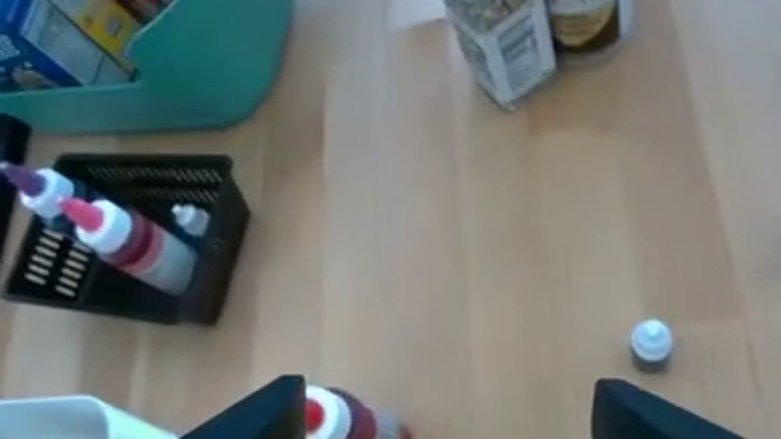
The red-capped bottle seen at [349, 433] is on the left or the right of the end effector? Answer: Should be left.
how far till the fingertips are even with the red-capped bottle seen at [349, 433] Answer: 155 mm or so.
